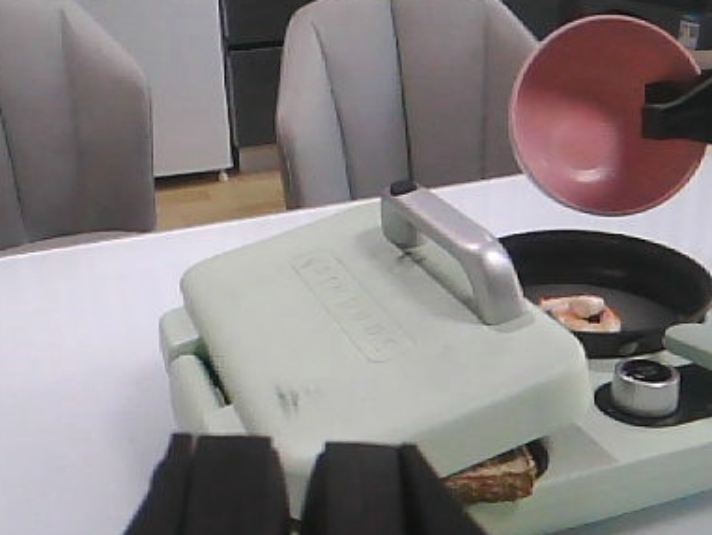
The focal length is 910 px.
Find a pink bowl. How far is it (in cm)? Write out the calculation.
Pixel: (582, 146)
Endpoints: (598, 15), (612, 213)
Size in pixels = √((612 − 598)² + (213 − 15)²) = 198 px
Actual size ≈ 12.5 cm
Depth = focal length × actual size ÷ size in pixels = 910 × 12.5 ÷ 198 = 57.4 cm
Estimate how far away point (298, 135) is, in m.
1.362
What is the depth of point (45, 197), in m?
1.775
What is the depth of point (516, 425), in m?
0.428
